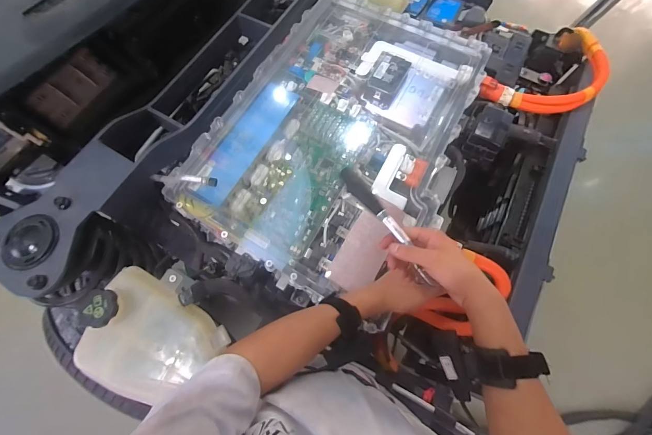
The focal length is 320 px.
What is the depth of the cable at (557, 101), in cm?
74.7
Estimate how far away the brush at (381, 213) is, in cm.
43.5
